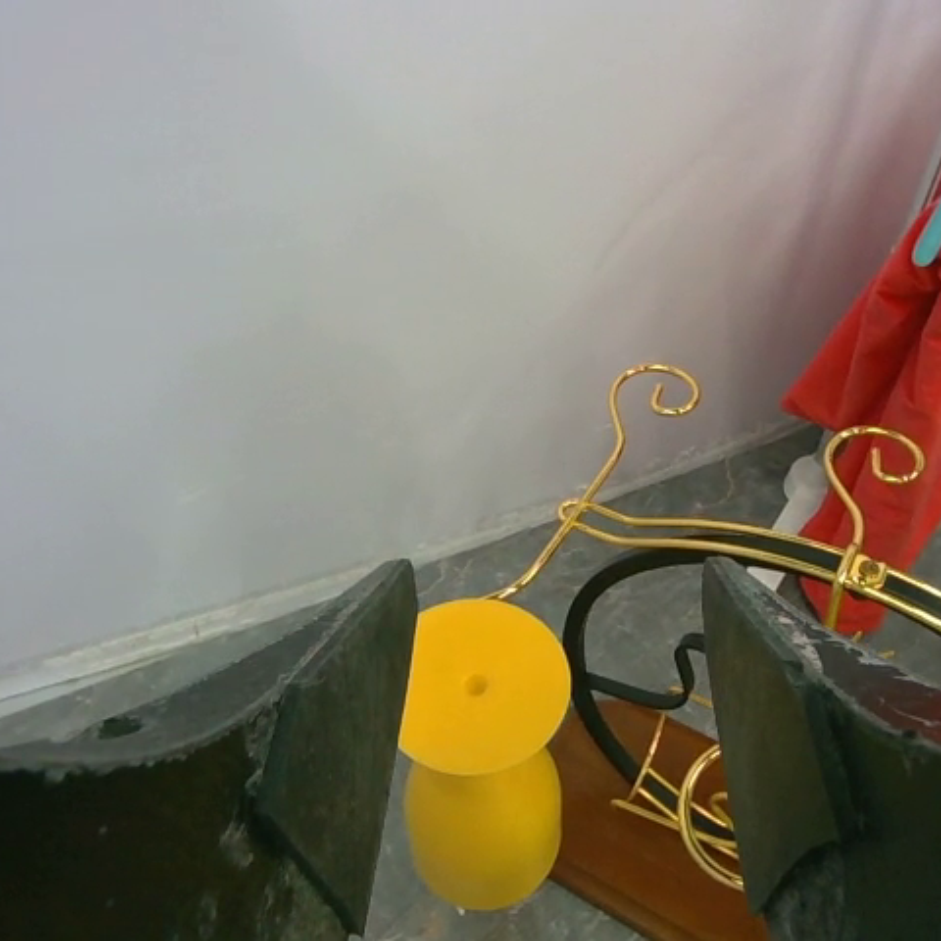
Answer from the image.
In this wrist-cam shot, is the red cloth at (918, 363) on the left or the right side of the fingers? right
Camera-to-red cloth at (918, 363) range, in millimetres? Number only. 446
